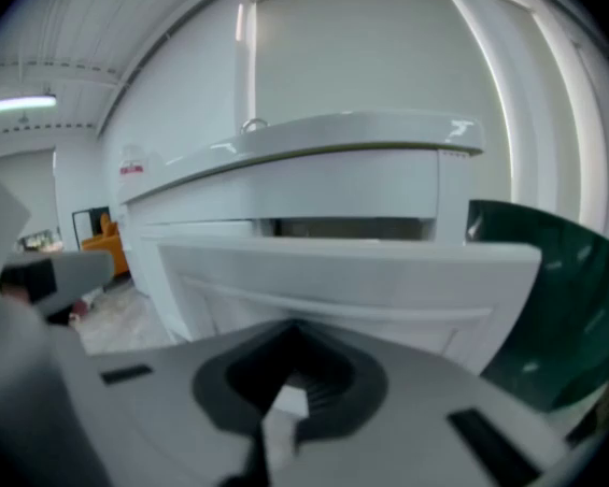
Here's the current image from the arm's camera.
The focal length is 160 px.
1. How far from the camera would you say the spot at (166, 274) is? Reply in plain English.
I'd say 0.431 metres.
2. How far from the camera would you say the spot at (413, 124) is? Reply in plain English.
I'd say 0.155 metres.
3. How far from the camera would you say the spot at (437, 163) is? Reply in plain English.
I'd say 0.165 metres.
4. How far from the camera would you say the spot at (268, 169) is? Reply in plain English.
I'd say 0.234 metres.
5. How far from the camera would you say the spot at (309, 192) is? Reply in plain English.
I'd say 0.228 metres.
6. How far from the camera would you say the spot at (253, 194) is? Reply in plain English.
I'd say 0.254 metres.
7. What's the distance from my viewpoint to the spot at (441, 203)? Reply in plain English.
The depth is 0.177 metres.
